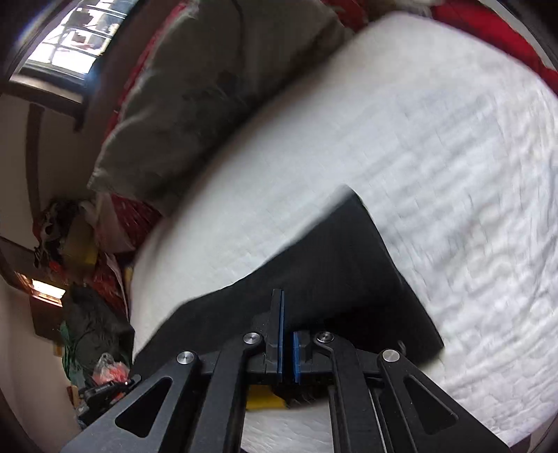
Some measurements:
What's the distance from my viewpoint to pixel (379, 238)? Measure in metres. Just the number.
0.138
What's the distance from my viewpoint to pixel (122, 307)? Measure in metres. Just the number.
0.786
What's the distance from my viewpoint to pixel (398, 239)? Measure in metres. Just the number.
0.135
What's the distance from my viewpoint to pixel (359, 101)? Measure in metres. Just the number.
0.187
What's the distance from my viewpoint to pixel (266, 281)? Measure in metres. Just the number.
0.191
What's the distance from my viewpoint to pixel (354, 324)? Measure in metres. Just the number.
0.122
